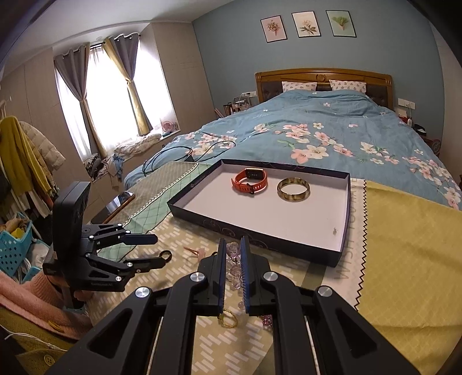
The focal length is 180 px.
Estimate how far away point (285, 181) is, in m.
0.34
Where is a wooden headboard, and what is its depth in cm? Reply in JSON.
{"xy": [267, 84], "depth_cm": 196.9}
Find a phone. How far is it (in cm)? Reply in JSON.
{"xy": [124, 198], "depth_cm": 43.2}
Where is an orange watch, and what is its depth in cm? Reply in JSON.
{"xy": [255, 173], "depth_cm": 36.5}
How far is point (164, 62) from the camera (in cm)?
182.1
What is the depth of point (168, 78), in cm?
198.3
